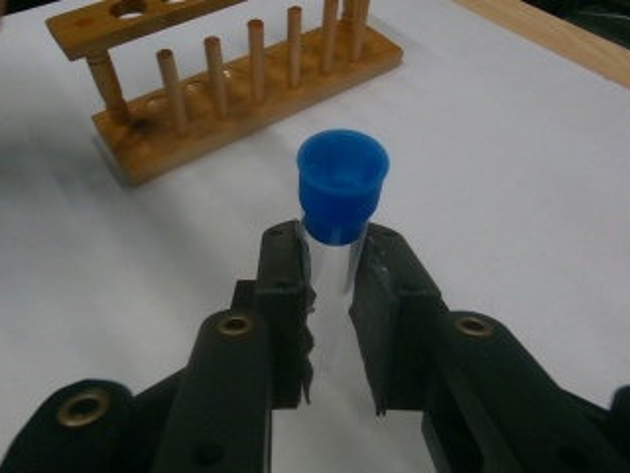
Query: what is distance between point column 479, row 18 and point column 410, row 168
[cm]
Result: around 22 centimeters
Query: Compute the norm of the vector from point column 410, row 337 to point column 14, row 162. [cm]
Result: around 31 centimeters
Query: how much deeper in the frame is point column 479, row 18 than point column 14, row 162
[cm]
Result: around 13 centimeters
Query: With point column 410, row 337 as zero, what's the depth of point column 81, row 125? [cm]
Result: around 23 centimeters
